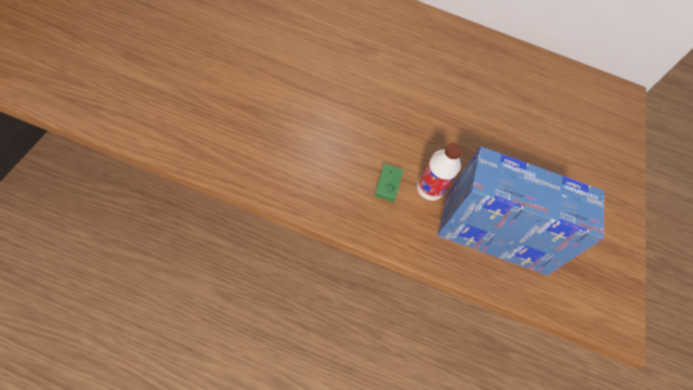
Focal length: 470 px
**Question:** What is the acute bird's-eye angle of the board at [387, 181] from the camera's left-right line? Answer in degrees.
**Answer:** 74°

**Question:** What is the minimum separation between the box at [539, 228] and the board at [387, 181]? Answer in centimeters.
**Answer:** 10.3 cm

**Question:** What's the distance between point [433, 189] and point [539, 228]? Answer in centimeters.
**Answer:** 22.0 cm

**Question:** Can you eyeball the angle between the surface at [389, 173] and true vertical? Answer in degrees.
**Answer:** 89°

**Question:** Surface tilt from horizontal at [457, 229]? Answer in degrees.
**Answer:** 90°

